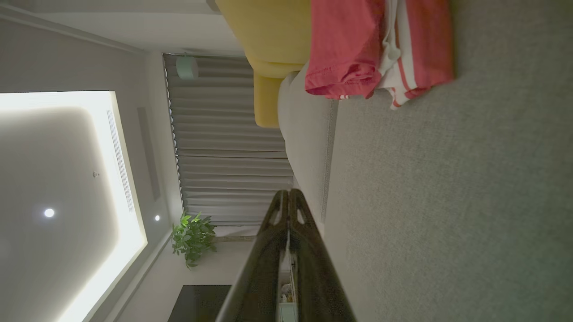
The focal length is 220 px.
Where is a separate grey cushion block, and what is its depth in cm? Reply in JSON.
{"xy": [307, 111], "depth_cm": 70.8}
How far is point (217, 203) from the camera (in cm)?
402.2
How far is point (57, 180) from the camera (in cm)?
205.3
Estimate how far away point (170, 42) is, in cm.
239.2
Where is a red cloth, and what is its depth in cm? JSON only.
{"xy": [337, 61], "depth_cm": 21.4}
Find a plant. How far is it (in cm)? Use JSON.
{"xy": [194, 234], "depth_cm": 327.2}
